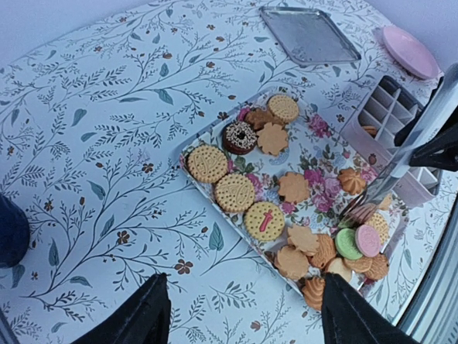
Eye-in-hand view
From the flowered tray seen at (317, 153), the jaws are off to the left as seen in the photo.
In the photo, the flowered tray seen at (317, 153) appears, relative to the dotted round cookie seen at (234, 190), more to the right.
